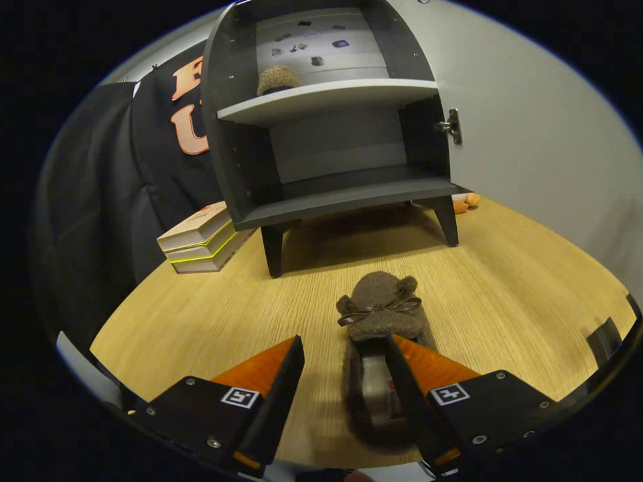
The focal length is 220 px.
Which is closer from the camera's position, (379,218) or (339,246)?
(339,246)

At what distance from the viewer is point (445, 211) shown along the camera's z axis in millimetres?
307

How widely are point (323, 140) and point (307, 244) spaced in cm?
28.4

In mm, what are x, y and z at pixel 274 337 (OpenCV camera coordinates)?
(-58, 130, 235)

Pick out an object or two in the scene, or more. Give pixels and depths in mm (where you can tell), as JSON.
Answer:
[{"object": "brown fuzzy slipper", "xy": [381, 314]}, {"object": "metal hinge", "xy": [451, 125], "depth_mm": 219}, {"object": "dark shoe cabinet", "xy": [335, 154], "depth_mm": 486}]

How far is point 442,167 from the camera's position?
1.004ft

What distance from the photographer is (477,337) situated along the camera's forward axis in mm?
161

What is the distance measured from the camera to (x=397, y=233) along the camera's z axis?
39.3 centimetres

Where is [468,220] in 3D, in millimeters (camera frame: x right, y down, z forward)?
(301, -52, 378)

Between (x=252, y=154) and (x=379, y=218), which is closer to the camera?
(x=252, y=154)

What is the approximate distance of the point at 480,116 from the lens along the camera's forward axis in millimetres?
156

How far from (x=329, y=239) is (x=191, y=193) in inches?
27.95

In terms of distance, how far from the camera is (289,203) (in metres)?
0.320

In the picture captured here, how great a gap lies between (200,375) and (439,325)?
29.0 cm

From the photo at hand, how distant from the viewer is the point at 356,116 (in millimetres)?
434

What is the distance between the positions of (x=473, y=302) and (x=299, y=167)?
0.478 metres

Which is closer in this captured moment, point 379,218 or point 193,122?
point 379,218

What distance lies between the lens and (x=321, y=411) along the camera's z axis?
13.6 centimetres
